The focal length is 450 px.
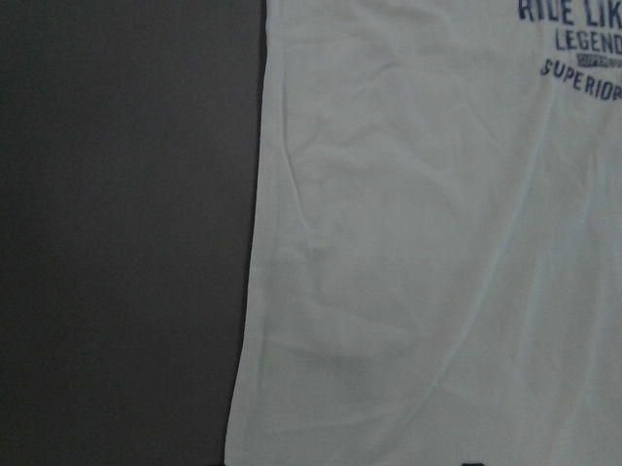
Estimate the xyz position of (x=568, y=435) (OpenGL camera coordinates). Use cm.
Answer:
(12.9, -10.1, -22.7)

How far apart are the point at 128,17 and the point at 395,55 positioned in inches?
5.09

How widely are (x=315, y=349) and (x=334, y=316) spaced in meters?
0.02

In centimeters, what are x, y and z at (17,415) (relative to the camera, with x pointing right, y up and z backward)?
(-12.2, -7.5, -18.7)

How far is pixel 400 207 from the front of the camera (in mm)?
222

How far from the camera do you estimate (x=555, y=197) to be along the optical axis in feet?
0.77

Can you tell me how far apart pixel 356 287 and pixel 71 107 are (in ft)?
0.51

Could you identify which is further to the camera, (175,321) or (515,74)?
(515,74)

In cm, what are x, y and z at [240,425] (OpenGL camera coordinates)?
(-3.1, -8.4, -19.9)

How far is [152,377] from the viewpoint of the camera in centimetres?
19.6

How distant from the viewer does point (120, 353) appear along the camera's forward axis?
195mm

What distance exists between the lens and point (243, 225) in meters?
0.21

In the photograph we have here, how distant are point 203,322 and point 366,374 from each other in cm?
7.9

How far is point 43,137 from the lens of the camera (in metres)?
0.20

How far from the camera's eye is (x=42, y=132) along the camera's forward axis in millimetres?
200

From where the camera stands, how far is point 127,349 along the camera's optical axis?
0.20m

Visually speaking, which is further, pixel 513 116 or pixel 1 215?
pixel 513 116

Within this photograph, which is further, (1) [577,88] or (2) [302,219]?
(1) [577,88]

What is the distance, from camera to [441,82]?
0.766ft

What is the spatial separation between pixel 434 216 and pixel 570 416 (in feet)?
0.40
